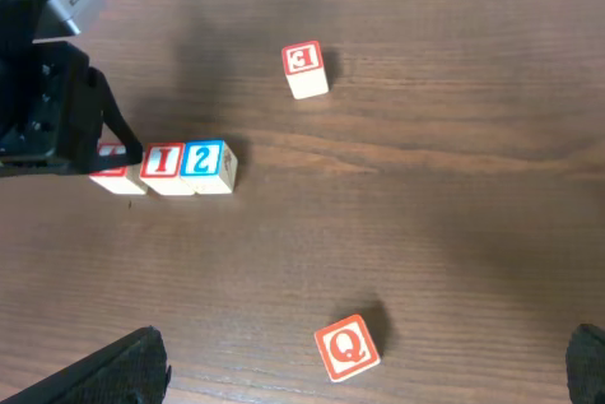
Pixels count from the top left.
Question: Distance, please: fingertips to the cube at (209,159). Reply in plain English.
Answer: Around 241 mm to the cube at (209,159).

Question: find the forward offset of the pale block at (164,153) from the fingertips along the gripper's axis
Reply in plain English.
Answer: Something like 220 mm.

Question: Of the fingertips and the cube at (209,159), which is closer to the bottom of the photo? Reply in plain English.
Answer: The fingertips are closer to the bottom edge than the cube at (209,159).

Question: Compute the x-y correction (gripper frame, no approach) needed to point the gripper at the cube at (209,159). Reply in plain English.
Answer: Move the gripper 110 mm to the left and 22 mm down.

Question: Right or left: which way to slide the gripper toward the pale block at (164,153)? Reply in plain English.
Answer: Left.

